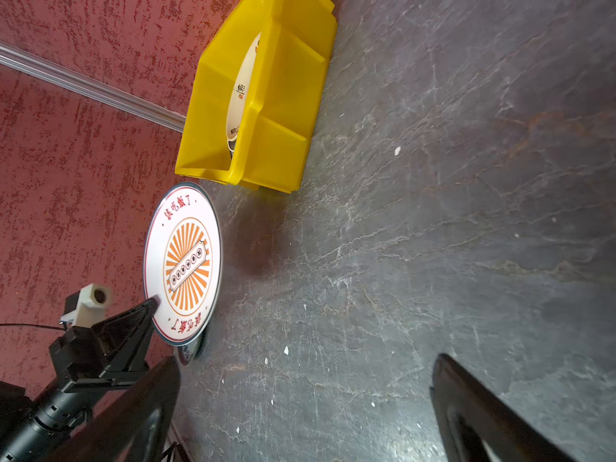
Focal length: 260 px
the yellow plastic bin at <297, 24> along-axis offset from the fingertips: 12.1in
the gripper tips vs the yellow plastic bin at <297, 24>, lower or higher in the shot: lower
